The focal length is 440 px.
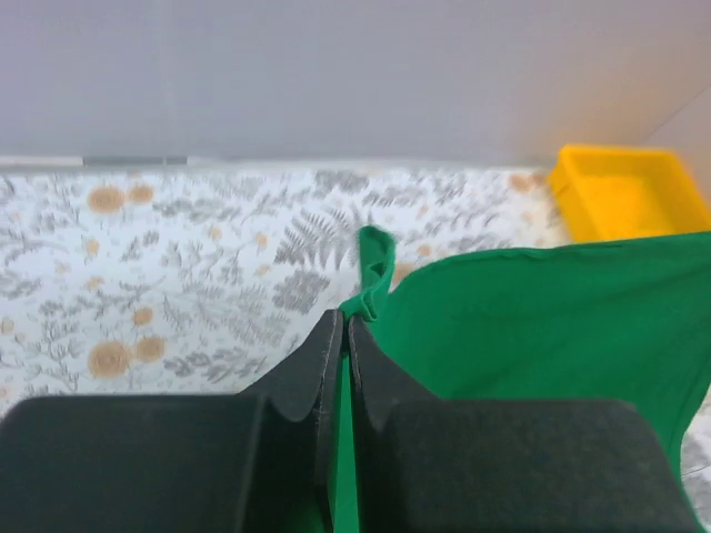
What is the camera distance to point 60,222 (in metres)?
0.504

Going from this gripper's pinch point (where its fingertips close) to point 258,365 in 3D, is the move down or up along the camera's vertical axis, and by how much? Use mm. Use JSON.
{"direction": "down", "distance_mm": 88}

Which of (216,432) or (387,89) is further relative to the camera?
(387,89)

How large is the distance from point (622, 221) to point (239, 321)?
2.127ft

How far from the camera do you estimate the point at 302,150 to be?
62.3cm

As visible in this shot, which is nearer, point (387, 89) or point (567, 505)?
point (567, 505)

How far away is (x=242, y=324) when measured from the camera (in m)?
0.501

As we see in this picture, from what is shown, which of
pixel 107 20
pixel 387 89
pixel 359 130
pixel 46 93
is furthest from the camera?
pixel 359 130

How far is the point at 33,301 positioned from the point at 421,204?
0.498m

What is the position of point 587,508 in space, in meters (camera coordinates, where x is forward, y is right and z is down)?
(0.028, 0.016, 0.016)

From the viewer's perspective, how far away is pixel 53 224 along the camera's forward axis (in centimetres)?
50.1

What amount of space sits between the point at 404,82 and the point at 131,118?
336 millimetres

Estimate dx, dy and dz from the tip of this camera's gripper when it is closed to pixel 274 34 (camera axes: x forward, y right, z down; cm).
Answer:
(30.4, -7.4, -26.5)

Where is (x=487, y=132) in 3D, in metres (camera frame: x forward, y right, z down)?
(0.674, 0.218, -0.214)

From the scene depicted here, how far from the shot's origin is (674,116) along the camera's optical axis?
0.749 m

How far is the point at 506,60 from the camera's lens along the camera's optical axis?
0.550 metres

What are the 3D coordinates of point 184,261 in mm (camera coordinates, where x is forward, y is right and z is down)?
(519, -193, -11)

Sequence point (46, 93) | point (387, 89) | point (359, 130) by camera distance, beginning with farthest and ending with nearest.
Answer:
point (359, 130)
point (387, 89)
point (46, 93)

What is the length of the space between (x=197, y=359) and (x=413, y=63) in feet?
1.402

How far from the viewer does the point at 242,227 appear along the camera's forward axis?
55.8 cm

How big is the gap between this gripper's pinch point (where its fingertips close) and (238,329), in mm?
373

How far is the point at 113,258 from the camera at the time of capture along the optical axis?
501 mm

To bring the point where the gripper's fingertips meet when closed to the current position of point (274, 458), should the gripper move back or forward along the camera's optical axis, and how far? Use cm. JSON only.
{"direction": "back", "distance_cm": 10.9}

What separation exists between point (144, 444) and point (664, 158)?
0.930 metres

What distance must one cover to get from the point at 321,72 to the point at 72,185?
333mm

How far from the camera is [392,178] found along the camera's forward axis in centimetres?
65.5
